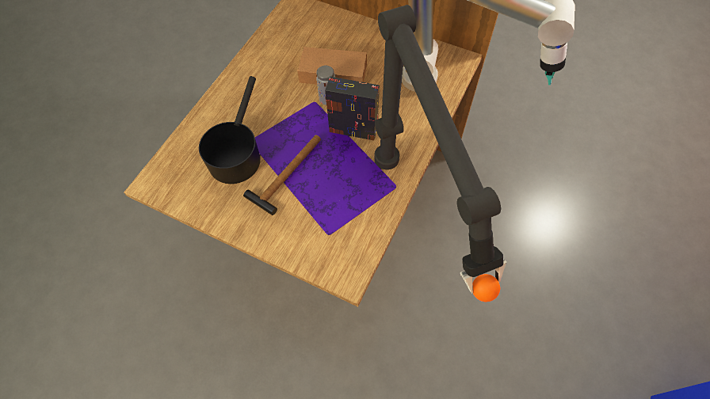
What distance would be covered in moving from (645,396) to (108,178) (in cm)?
243.1

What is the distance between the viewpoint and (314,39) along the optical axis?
5.960 ft

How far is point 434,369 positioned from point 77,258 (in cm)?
157.2

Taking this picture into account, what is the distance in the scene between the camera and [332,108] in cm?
149.7

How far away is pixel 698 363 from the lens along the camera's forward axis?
6.153 ft

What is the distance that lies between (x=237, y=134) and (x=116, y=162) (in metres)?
1.101

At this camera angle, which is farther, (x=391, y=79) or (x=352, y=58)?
(x=352, y=58)

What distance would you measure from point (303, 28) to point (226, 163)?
637mm

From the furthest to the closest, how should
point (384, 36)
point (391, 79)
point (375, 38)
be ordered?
point (375, 38)
point (391, 79)
point (384, 36)

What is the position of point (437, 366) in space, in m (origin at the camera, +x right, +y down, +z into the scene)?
(0.317, 0.639, 1.888)

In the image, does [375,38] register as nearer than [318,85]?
No

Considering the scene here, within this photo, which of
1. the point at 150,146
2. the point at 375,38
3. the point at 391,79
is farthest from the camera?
the point at 150,146

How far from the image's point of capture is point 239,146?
5.207 ft

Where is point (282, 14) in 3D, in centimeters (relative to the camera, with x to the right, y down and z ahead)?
(-27.7, -70.7, 188.4)

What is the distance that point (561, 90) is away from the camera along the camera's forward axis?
2.525 m

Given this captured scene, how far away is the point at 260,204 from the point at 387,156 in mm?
407

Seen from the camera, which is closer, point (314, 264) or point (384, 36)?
point (384, 36)

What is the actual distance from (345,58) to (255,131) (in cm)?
39.8

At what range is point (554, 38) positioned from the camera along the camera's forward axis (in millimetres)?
1393

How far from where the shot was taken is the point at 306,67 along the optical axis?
1674 millimetres

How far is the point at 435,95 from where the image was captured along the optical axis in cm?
101.5

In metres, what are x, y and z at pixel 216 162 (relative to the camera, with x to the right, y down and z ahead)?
(-0.437, -0.116, 1.558)

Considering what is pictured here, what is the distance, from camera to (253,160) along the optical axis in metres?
1.490
